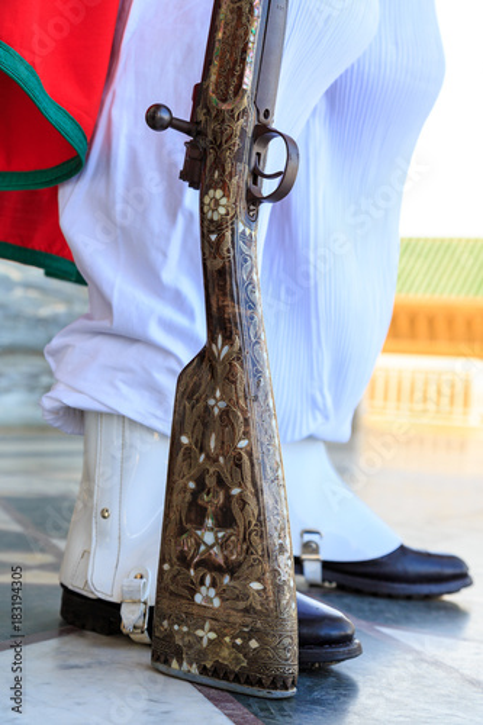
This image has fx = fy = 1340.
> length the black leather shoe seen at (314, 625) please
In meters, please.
0.274
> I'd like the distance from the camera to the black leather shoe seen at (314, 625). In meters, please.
1.212
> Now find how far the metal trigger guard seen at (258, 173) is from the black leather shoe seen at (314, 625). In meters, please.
0.409
